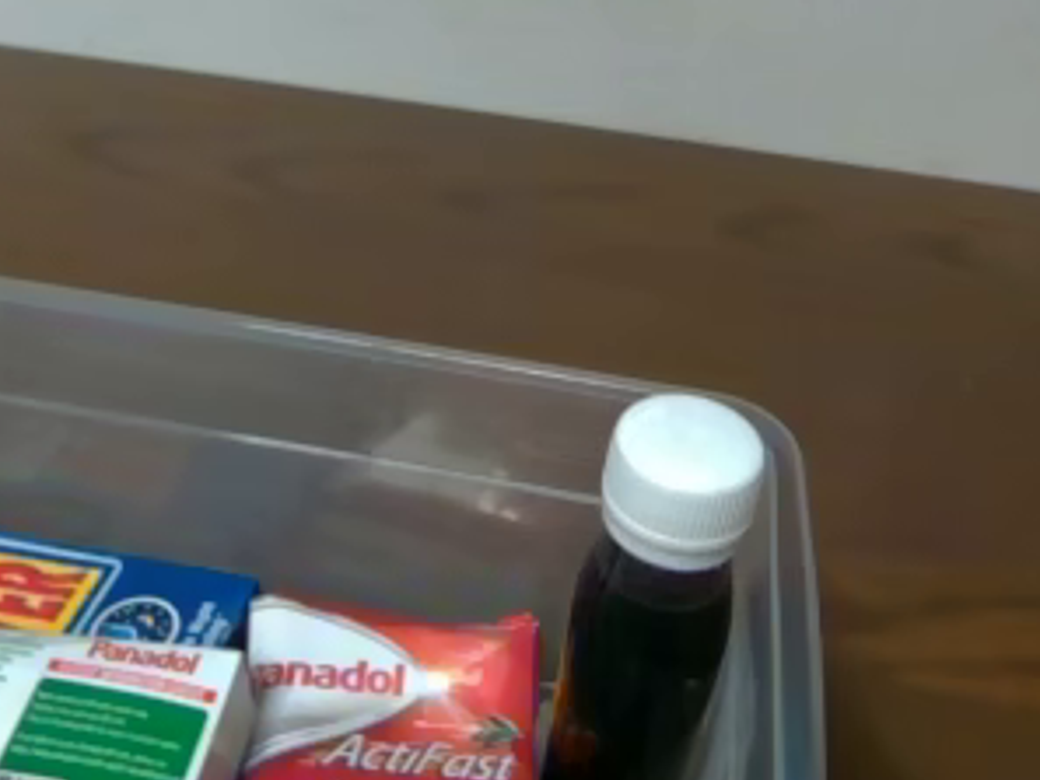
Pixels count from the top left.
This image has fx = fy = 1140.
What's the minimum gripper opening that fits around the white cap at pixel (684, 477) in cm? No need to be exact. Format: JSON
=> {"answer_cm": 3}
